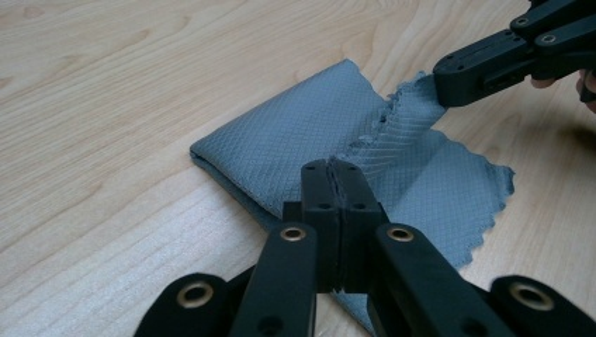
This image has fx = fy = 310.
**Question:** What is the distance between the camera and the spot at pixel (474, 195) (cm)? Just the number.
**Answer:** 16.6

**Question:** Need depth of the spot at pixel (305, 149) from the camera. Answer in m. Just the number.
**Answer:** 0.160

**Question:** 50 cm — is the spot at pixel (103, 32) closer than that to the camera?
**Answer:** yes

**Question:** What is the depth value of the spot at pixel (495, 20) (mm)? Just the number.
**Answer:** 311

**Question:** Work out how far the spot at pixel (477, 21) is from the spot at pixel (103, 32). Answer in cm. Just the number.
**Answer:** 32.9

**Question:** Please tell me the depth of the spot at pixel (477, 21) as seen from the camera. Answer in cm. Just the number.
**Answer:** 30.1

